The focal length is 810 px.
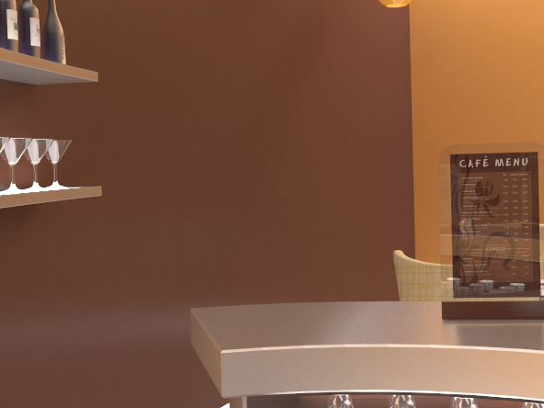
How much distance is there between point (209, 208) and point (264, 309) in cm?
241

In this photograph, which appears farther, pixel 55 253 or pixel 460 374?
pixel 55 253

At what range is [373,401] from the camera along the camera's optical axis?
1889 mm

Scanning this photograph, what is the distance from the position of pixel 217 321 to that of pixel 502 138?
16.0 ft

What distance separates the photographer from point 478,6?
6.45 metres

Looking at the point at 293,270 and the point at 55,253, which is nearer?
the point at 55,253

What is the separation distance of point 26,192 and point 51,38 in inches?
26.3

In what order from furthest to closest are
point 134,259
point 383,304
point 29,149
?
point 134,259, point 29,149, point 383,304

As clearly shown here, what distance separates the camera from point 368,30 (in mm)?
6275

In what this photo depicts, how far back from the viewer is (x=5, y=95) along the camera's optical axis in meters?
2.84

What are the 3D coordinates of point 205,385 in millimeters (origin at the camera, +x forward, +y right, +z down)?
(4476, -364, 989)

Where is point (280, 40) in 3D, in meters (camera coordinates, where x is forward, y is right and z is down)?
(5.25, 0.06, -1.06)

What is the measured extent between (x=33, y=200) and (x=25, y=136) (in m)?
0.55

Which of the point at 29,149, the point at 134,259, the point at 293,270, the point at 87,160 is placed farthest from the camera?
the point at 293,270

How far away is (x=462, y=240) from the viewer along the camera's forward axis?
194 cm

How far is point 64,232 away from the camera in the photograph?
325 cm

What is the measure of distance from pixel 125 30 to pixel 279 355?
7.98 ft

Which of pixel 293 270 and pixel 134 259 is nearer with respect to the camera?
pixel 134 259

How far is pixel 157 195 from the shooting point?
4.03 metres

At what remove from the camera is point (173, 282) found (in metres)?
4.17

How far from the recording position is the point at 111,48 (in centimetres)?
363

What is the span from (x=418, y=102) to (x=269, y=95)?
2100 mm

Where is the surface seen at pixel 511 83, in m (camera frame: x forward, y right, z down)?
(6.32, 1.87, -0.94)
